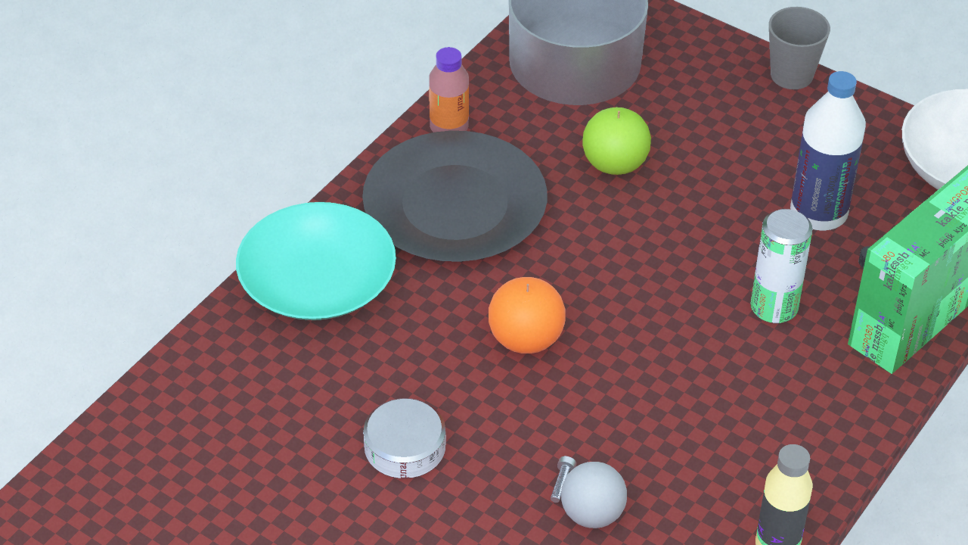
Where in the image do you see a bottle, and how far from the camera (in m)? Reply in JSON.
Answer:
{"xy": [786, 499], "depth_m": 1.985}

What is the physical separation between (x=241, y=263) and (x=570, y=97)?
1.571ft

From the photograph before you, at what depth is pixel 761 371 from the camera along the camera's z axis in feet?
7.31

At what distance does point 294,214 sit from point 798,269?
1.881ft

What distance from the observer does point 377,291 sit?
88.94 inches

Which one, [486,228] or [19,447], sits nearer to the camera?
[486,228]

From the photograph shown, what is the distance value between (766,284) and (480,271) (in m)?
0.33

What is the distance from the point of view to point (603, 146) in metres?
2.38

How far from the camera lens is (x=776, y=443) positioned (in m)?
2.16

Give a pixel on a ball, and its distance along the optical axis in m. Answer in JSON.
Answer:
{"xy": [594, 494], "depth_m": 2.039}

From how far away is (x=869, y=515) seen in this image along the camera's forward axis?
3.09 meters

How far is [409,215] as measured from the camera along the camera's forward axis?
2378 millimetres

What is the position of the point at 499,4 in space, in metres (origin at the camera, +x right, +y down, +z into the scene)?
(0.029, -0.506, 3.886)

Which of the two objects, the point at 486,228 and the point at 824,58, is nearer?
the point at 486,228

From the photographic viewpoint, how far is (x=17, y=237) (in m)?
3.46

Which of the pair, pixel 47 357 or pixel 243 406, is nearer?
pixel 243 406

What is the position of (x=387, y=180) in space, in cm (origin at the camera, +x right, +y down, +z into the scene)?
(-11.3, -10.8, 240.6)

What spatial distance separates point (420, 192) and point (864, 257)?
51.6 centimetres

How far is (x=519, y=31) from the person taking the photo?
97.48 inches
